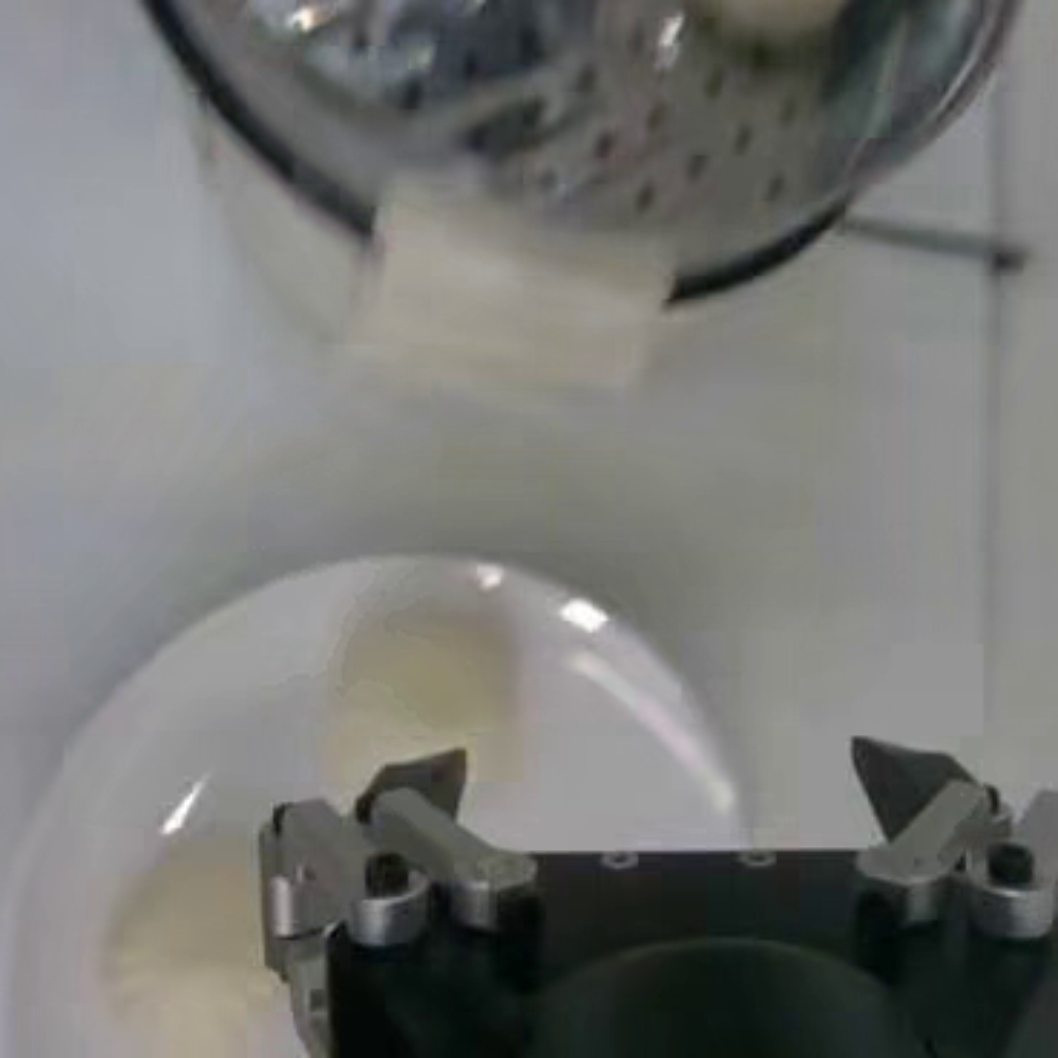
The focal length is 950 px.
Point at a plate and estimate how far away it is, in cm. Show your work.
Location: (242, 728)
Opposite edges: (16, 892), (659, 659)
Span in the image = √((659 - 16)² + (892 - 659)²) = 684 px
Real span ≈ 28.3 cm
Depth = focal length × real span / span in the image = 950 × 28.3 / 684 = 39.3 cm
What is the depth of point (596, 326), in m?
0.28
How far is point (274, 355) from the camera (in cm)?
43.2
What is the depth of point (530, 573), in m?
0.46
